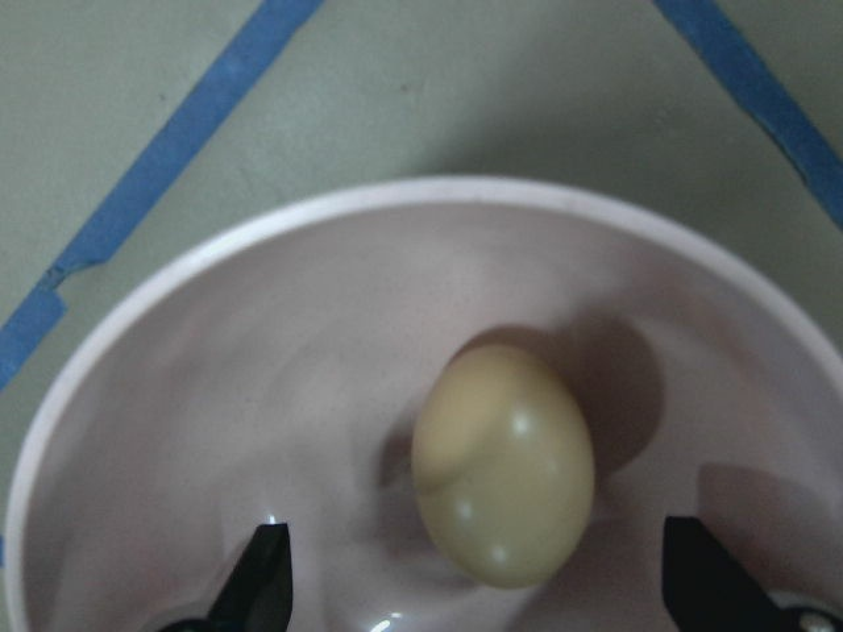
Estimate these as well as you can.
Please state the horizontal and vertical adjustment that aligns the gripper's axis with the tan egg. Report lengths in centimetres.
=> right by 0 centimeters, up by 3 centimeters
